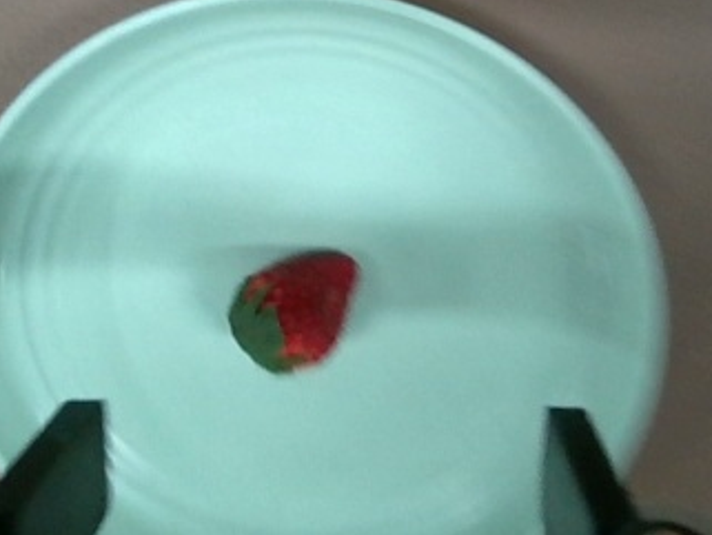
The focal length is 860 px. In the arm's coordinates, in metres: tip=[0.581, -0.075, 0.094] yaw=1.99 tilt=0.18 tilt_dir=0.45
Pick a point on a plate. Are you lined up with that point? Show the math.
Plate: pixel (236, 129)
Where the gripper would land: (340, 286)
Offset right in the image ≈ -0.027 m
Offset up in the image ≈ 0.044 m
Image right, in the arm's axes = (cos(yaw), sin(yaw)) = (cos(1.99), sin(1.99)) = (-0.407, 0.913)
Image up, in the arm's axes = (-sin(yaw), cos(yaw)) = (-0.913, -0.407)
Move = offset right * image right + offset up * image up = -0.027 * (-0.407, 0.913) + 0.044 * (-0.913, -0.407) = (-0.029, -0.043) m
Goal = tip + move = (0.581, -0.075) + (-0.029, -0.043) = (0.552, -0.118) m
Distance to move = sqrt((-0.029)^2 + (-0.043)^2) = 0.052 m
Lined up (within 0.02 m)? 0.052 >= 0.02, so no
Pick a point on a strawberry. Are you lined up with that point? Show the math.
Strawberry: pixel (291, 307)
Where the gripper would land: (340, 286)
Offset right in the image ≈ -0.013 m
Offset up in the image ≈ -0.002 m
Image right, in the arm's axes = (cos(yaw), sin(yaw)) = (cos(1.99), sin(1.99)) = (-0.407, 0.913)
Image up, in the arm's axes = (-sin(yaw), cos(yaw)) = (-0.913, -0.407)
Move = offset right * image right + offset up * image up = -0.013 * (-0.407, 0.913) + (-0.002) * (-0.913, -0.407) = (0.007, -0.011) m
Goal = tip + move = (0.581, -0.075) + (0.007, -0.011) = (0.588, -0.086) m
Distance to move = sqrt(0.007^2 + (-0.011)^2) = 0.013 m
Lined up (within 0.02 m)? 0.013 < 0.02, so yes
